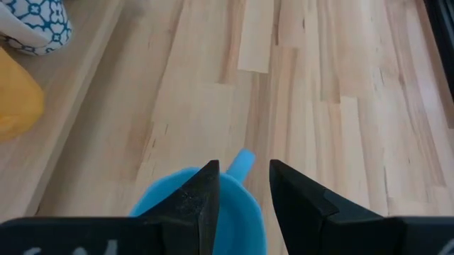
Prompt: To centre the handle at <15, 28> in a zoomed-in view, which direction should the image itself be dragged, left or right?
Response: right

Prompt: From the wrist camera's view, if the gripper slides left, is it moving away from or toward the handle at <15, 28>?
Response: toward

